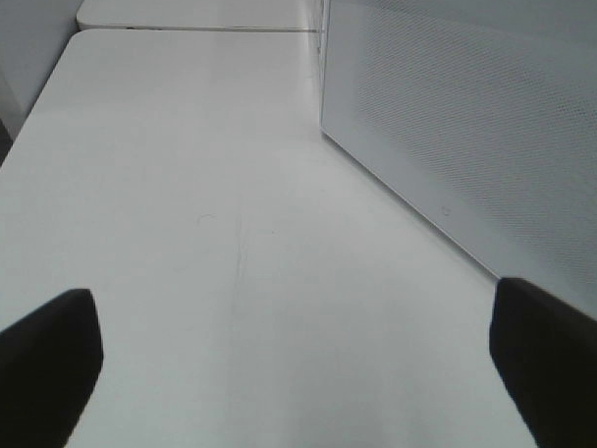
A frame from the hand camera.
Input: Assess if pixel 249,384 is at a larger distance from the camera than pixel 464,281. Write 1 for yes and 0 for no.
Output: 0
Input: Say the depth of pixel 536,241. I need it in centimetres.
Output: 36.1 centimetres
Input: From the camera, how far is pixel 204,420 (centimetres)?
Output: 35.2 centimetres
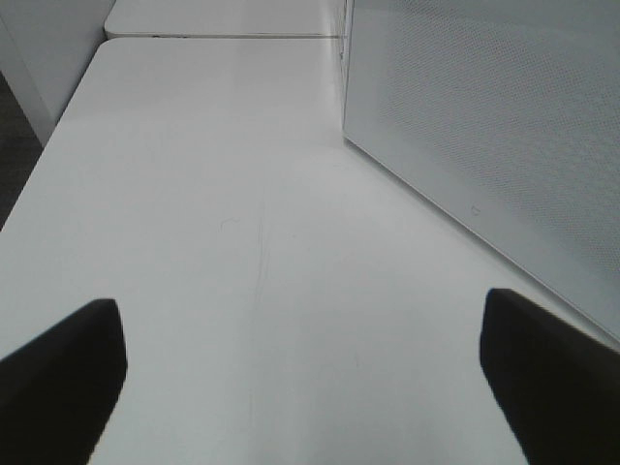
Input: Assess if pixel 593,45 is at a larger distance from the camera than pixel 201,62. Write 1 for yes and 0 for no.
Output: 0
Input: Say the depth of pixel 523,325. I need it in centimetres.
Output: 10.1 centimetres
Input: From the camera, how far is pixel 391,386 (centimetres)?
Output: 35.5 centimetres
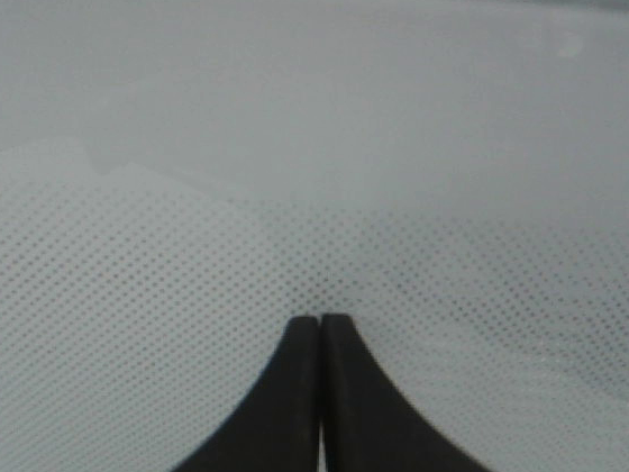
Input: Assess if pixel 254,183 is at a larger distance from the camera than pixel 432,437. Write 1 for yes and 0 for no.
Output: 1
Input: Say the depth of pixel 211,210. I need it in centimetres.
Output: 14.0 centimetres
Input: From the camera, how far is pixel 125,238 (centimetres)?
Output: 14.3 centimetres
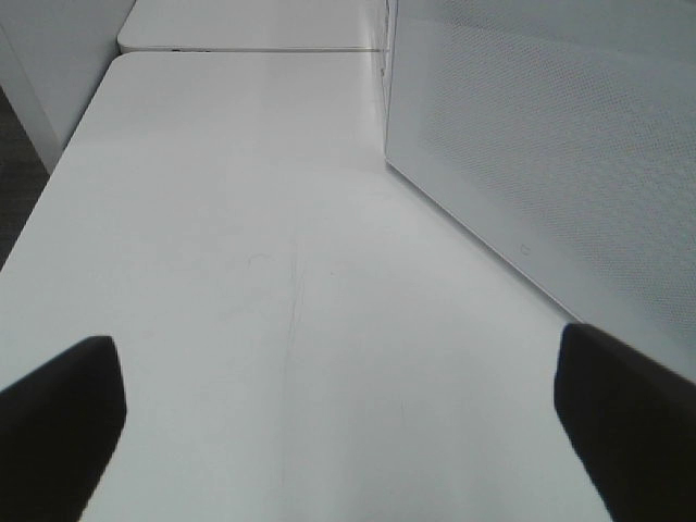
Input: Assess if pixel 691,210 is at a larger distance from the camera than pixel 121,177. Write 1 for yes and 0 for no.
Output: 0
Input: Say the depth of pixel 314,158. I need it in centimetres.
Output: 56.3 centimetres
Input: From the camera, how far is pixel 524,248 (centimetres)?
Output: 42.8 centimetres
